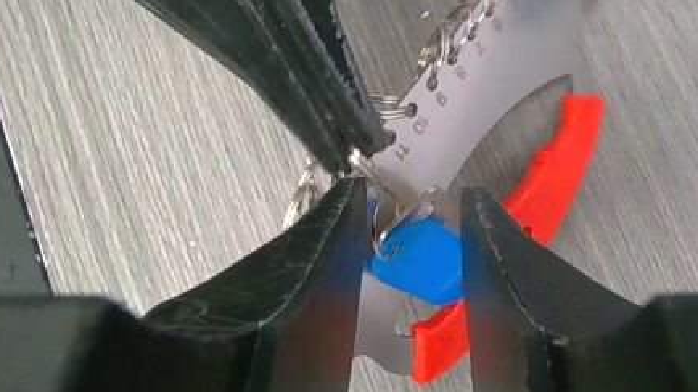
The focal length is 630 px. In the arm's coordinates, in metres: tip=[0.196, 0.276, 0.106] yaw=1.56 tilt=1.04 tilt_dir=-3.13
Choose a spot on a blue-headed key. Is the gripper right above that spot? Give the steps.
Blue-headed key: pixel (423, 262)
Where the gripper would land: (413, 204)
Gap right in the image ≈ 0.003 m
Gap up in the image ≈ -0.016 m
Image right, in the arm's axes = (cos(yaw), sin(yaw)) = (cos(1.56), sin(1.56)) = (0.011, 1.000)
Image up, in the arm's axes = (-sin(yaw), cos(yaw)) = (-1.000, 0.011)
Move = gap right · image right + gap up · image up = 0.003 · (0.011, 1.000) + (-0.016) · (-1.000, 0.011) = (0.016, 0.003) m
Target = tip + move = (0.196, 0.276) + (0.016, 0.003) = (0.212, 0.279) m
Length of the move = √(0.016² + 0.003²) = 0.016 m
Lined up (within 0.02 m)? 0.016 < 0.02, so yes
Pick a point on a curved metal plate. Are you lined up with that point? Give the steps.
Curved metal plate: pixel (474, 87)
Where the gripper would land: (413, 204)
Gap right in the image ≈ 0.019 m
Gap up in the image ≈ 0.038 m
Image right, in the arm's axes = (cos(yaw), sin(yaw)) = (cos(1.56), sin(1.56)) = (0.011, 1.000)
Image up, in the arm's axes = (-sin(yaw), cos(yaw)) = (-1.000, 0.011)
Move = gap right · image right + gap up · image up = 0.019 · (0.011, 1.000) + 0.038 · (-1.000, 0.011) = (-0.038, 0.019) m
Target = tip + move = (0.196, 0.276) + (-0.038, 0.019) = (0.158, 0.295) m
Length of the move = √((-0.038)² + 0.019²) = 0.042 m
Lined up (within 0.02 m)? 0.042 ≥ 0.02, so no
